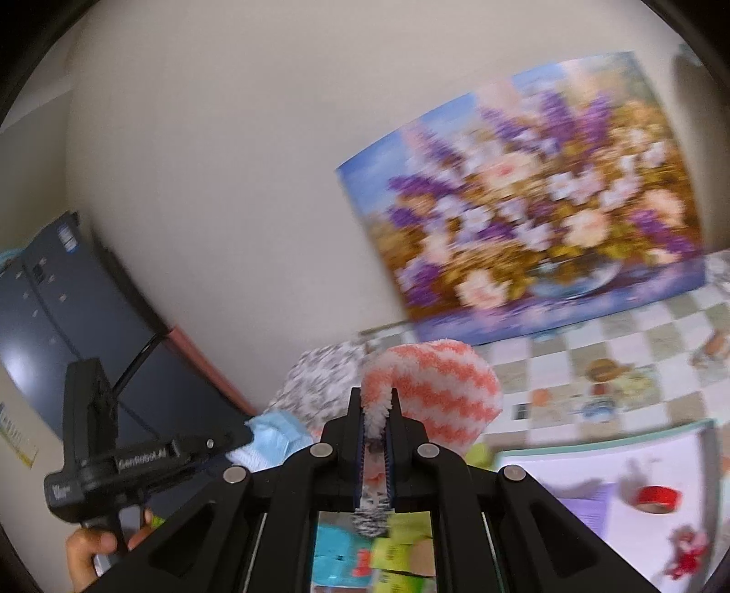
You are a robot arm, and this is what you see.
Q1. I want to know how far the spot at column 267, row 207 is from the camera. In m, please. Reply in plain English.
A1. The estimated depth of the spot at column 267, row 207 from the camera is 0.597m.

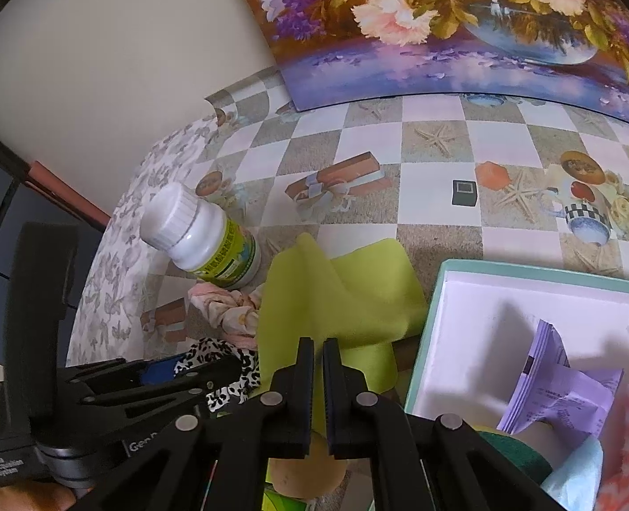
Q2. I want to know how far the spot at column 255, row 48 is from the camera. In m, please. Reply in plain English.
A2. The estimated depth of the spot at column 255, row 48 from the camera is 0.347m.

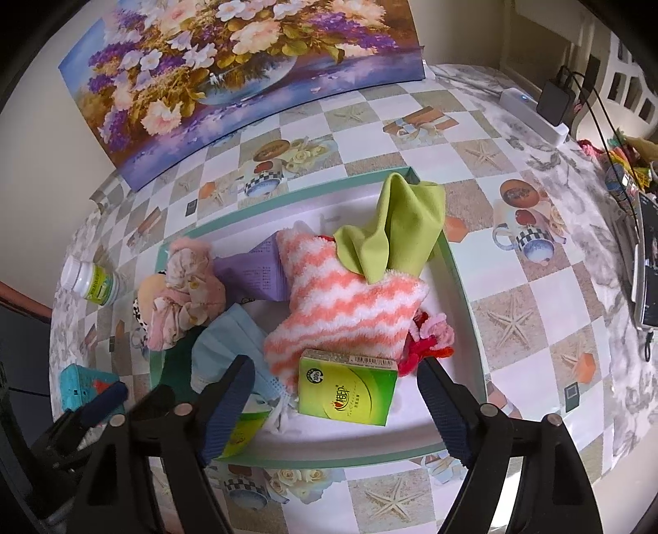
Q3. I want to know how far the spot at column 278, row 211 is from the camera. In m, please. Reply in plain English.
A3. The estimated depth of the spot at column 278, row 211 from the camera is 0.240m.

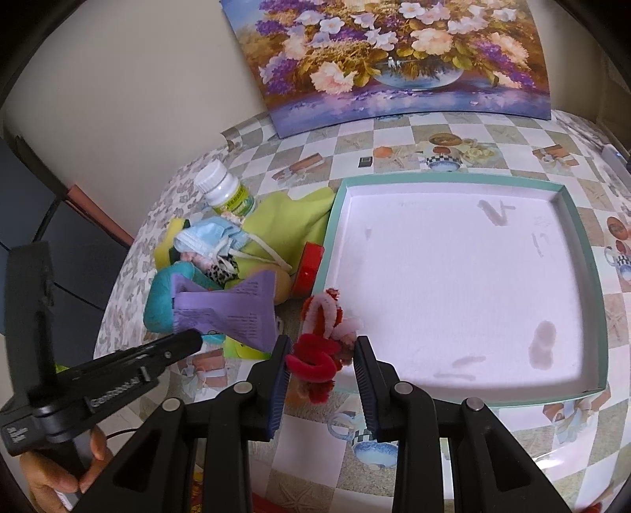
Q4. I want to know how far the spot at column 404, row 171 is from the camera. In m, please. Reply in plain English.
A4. The estimated depth of the spot at column 404, row 171 from the camera is 0.289m.

